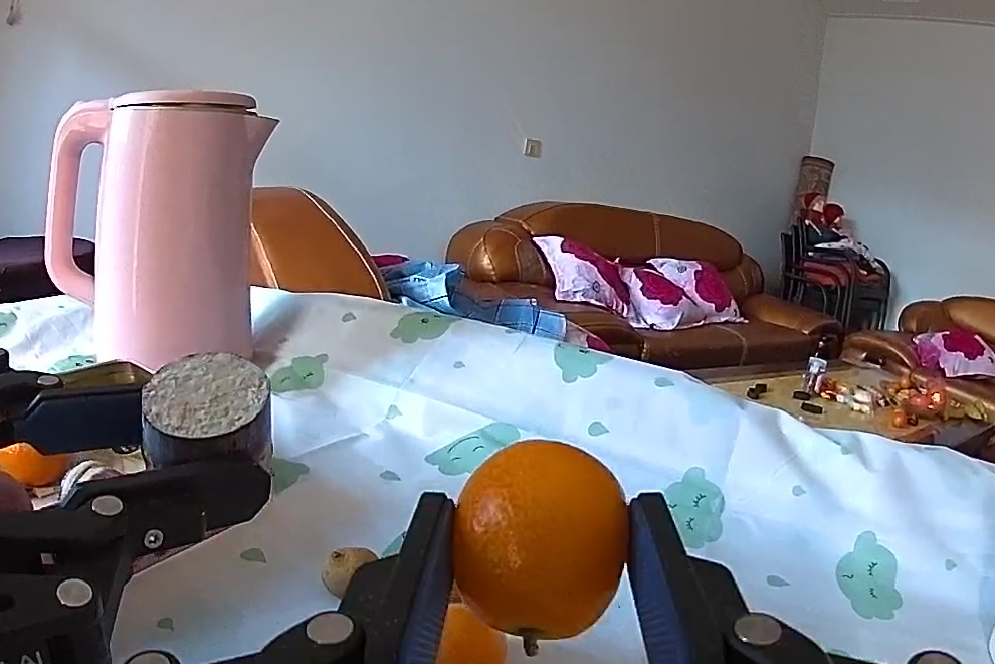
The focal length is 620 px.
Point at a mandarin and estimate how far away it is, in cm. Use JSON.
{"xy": [543, 518], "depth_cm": 10.7}
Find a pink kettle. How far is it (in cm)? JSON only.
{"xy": [169, 287], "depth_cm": 38.8}
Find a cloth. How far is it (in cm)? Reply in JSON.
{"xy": [415, 381], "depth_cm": 45.4}
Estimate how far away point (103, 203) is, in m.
0.378
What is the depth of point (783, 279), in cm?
402.8
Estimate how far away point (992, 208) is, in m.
3.164
